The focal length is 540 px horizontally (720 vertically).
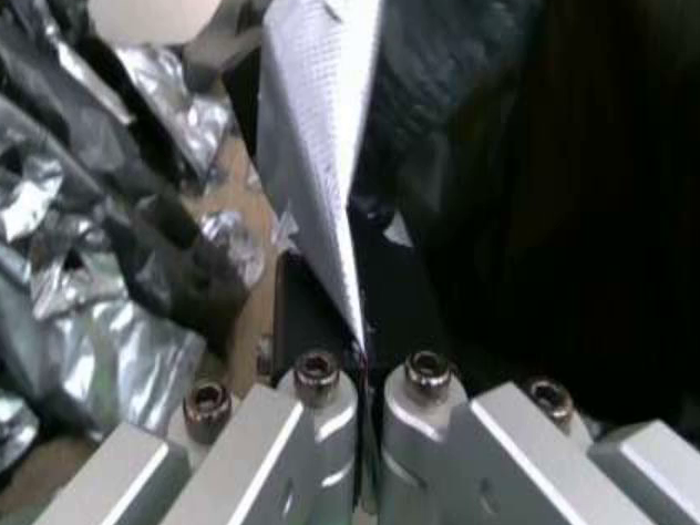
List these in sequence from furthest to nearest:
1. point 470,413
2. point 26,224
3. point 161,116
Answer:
1. point 161,116
2. point 26,224
3. point 470,413

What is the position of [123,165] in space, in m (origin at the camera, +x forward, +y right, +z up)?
(0.400, -0.175, 0.056)

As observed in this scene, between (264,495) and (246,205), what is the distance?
0.457 meters

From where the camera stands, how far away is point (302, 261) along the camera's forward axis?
139 mm

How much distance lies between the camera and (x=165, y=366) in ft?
1.083

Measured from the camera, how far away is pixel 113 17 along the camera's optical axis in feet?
1.697

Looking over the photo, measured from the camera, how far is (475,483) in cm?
9.1

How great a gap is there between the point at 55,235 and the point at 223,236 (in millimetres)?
192

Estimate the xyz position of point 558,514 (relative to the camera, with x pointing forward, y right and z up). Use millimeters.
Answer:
(75, 27, -24)

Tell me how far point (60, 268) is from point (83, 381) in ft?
0.175

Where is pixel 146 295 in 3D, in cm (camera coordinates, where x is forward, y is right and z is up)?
(34.0, -13.1, -1.6)

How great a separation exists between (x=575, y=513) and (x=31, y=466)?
40.5cm

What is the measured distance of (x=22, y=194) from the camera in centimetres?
30.1

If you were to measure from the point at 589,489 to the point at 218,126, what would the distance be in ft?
1.565

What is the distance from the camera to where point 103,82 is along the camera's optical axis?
417 millimetres

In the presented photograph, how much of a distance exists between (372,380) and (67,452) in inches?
13.92

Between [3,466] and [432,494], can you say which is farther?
[3,466]

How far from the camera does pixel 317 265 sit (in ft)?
0.402

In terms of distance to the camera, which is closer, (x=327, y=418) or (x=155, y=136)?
(x=327, y=418)

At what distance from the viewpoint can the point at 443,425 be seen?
100 mm

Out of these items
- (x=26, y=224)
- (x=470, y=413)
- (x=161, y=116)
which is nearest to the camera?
(x=470, y=413)

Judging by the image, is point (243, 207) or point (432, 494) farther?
point (243, 207)

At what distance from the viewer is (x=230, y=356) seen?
44.3 centimetres
